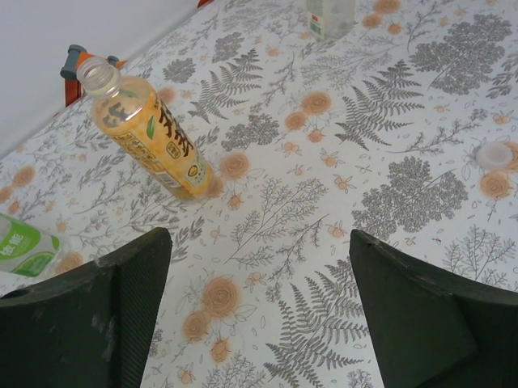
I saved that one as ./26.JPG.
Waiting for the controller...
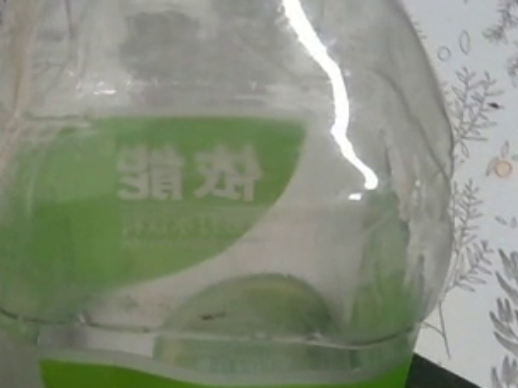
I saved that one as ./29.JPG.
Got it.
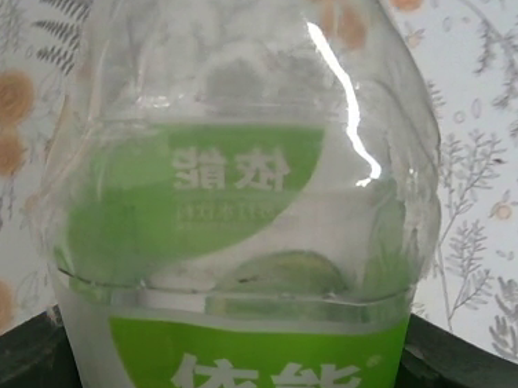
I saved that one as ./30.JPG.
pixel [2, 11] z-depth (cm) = 38
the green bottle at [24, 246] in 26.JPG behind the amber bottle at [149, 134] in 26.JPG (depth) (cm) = 8
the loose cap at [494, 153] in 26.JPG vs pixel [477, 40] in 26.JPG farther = pixel [477, 40] in 26.JPG
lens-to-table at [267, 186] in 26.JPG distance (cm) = 41
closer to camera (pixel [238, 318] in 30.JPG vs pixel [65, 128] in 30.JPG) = pixel [238, 318] in 30.JPG
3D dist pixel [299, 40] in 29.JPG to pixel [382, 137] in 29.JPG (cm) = 6
